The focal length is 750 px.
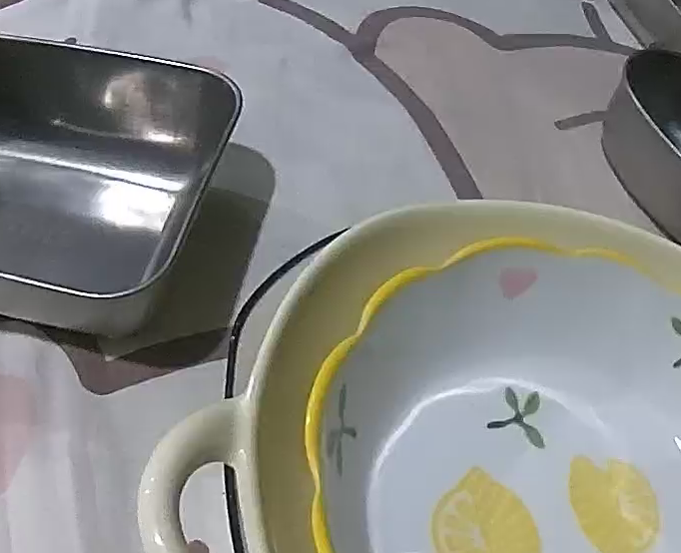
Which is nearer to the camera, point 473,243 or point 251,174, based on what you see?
point 473,243

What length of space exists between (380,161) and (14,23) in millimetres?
201

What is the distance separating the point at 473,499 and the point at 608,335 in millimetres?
68

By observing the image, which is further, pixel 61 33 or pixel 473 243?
pixel 61 33

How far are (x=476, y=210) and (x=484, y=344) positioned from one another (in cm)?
4.0

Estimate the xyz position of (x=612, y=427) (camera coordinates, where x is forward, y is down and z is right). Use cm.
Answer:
(21.5, 4.5, 8.3)

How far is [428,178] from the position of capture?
31.3 cm

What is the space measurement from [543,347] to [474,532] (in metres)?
0.062

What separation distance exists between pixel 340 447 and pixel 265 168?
14.8cm

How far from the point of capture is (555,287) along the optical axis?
8.59 inches

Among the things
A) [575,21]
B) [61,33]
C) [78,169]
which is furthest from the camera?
[575,21]

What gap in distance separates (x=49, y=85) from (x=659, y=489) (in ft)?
0.857

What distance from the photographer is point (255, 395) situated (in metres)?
0.171

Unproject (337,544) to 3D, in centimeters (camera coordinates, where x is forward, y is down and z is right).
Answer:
(16.7, 6.2, -0.2)

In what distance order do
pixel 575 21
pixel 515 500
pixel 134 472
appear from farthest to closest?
pixel 575 21 > pixel 134 472 > pixel 515 500

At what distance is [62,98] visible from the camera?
0.274 m

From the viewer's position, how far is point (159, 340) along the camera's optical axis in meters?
0.246

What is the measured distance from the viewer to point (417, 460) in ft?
0.662

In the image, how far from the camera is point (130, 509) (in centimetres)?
21.0

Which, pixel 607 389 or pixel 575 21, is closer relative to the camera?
pixel 607 389

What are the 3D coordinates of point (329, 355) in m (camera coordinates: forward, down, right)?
(0.183, 0.019, -0.003)

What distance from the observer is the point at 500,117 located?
34.8 centimetres

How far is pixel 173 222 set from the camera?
0.897 ft
